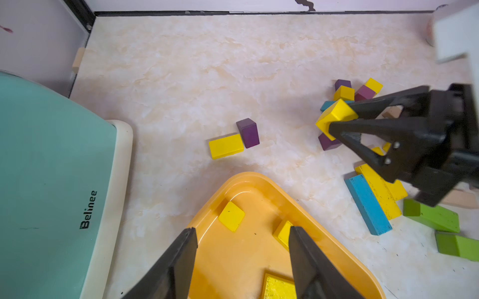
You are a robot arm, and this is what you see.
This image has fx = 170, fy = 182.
Looking at this image, is the yellow building block at x=232, y=215 too wide for a gripper whose fingers open to 20 millimetres?

Yes

On the screen, to get to the orange-yellow tray at x=235, y=257, which vertical direction does the purple cube at x=247, y=126 need to take?

Down

Camera directions only: what left/right, up/down and forward/back move takes the purple cube at x=247, y=126 to the yellow building block at x=232, y=215? (Unit: millimeters)

Left 24 millimetres, down 128 millimetres, back 60 millimetres

